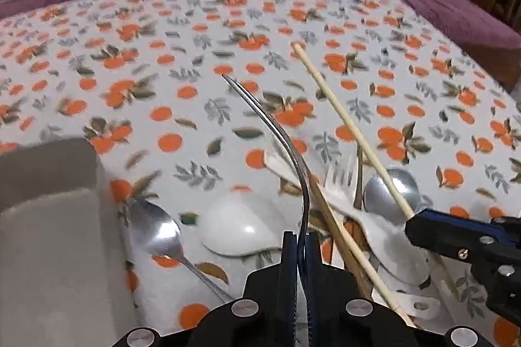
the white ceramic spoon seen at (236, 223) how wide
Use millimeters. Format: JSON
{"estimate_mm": 62}
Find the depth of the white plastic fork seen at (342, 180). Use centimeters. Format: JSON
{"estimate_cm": 26.9}
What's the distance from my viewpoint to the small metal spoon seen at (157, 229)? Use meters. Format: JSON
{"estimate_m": 0.211}
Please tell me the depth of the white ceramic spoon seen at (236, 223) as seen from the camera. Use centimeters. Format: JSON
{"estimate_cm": 22.7}
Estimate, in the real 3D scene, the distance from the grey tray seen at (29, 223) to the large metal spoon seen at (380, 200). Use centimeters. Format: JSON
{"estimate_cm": 27.0}
